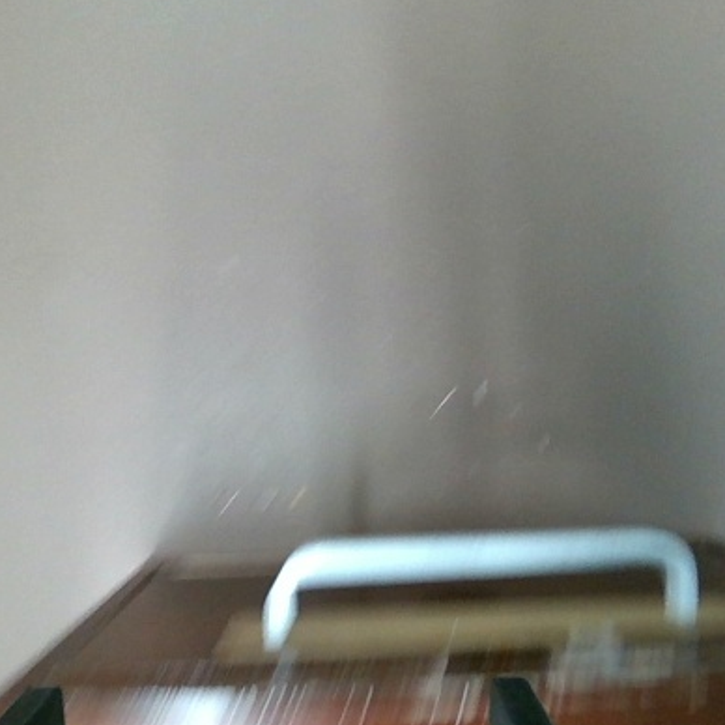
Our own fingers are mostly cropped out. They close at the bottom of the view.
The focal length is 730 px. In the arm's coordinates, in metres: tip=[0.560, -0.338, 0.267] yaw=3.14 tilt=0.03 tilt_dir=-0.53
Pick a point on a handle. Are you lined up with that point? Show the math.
Handle: at (483, 561)
Going straight down, the gripper lands at: (310, 564)
Error right in the image ≈ 0.070 m
Error up in the image ≈ -0.003 m
Image right, in the arm's axes = (cos(yaw), sin(yaw)) = (cos(3.14), sin(3.14)) = (-1.000, 0.002)
Image up, in the arm's axes = (-sin(yaw), cos(yaw)) = (-0.002, -1.000)
Move = error right × image right + error up × image up = 0.070 × (-1.000, 0.002) + (-0.003) × (-0.002, -1.000) = (-0.070, 0.003) m
Target = tip + move = (0.560, -0.338) + (-0.070, 0.003) = (0.490, -0.335) m
Length of the move = √((-0.070)² + 0.003²) = 0.070 m
Lined up (within 0.02 m)? 0.070 ≥ 0.02, so no
